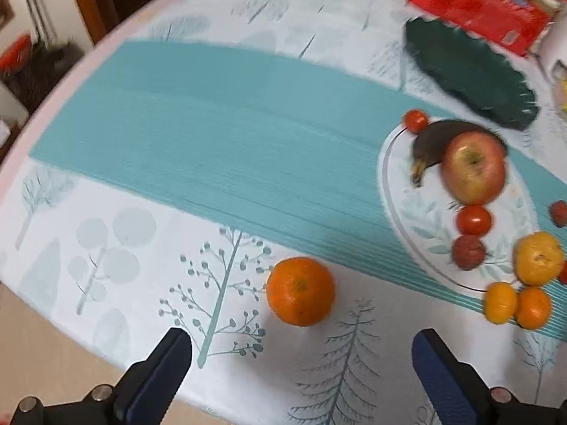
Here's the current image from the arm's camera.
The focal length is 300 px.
Query: The orange seen at 301,287 width?
(1) 69 mm
(2) 44 mm
Result: 2
Query: Give an estimate of the distance between the orange seen at 301,287 and the red apple seen at 473,171.
(1) 39 mm
(2) 18 mm
(3) 82 mm
(4) 174 mm
Result: 4
